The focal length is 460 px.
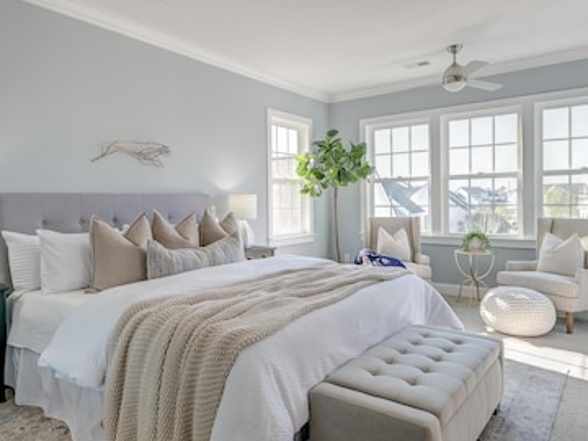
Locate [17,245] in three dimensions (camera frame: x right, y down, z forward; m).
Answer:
(-1.88, 0.17, 2.92)

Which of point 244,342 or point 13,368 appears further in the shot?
point 13,368

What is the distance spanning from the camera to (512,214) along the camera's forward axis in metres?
5.79

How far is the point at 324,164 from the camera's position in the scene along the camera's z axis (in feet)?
19.5

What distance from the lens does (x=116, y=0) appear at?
3384 millimetres

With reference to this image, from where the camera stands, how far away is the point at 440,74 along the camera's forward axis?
19.2 ft

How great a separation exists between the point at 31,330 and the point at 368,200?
500cm

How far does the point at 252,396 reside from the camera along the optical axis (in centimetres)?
173

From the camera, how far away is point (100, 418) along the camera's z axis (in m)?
2.34

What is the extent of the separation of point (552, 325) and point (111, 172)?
4.10 meters

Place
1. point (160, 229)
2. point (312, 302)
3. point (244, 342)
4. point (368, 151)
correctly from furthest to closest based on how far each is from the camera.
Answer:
point (368, 151) → point (160, 229) → point (312, 302) → point (244, 342)

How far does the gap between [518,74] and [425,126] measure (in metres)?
1.21

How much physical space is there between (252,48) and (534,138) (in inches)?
135

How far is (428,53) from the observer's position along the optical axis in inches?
198

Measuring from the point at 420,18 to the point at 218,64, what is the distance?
2116 millimetres

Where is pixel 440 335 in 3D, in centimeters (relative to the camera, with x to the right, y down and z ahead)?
(81, 65, 273)

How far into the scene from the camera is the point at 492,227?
5.92 m

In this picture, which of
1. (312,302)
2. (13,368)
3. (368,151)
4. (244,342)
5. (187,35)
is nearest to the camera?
(244,342)

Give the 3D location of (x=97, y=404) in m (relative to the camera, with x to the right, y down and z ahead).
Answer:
(-1.04, 0.97, 2.35)

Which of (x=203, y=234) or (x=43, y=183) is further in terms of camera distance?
(x=203, y=234)

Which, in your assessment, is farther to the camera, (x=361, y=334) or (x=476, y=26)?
(x=476, y=26)

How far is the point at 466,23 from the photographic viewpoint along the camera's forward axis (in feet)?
13.9

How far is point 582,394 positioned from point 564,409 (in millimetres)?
314
